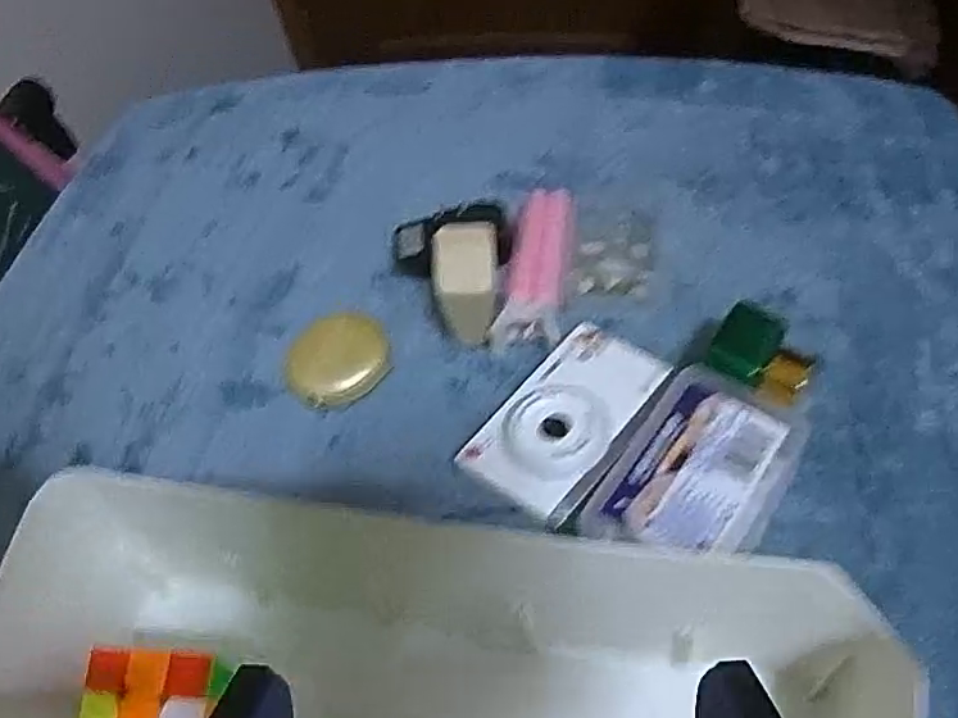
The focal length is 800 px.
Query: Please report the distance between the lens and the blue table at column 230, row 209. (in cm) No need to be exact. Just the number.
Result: 47
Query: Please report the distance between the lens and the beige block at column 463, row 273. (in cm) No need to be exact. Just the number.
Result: 33
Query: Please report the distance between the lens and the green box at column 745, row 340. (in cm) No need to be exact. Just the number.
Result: 31
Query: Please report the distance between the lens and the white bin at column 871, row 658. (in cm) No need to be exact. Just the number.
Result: 22
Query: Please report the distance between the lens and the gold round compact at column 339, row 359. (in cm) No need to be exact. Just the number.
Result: 37
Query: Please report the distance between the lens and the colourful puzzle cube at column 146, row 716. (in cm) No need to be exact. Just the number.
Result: 25
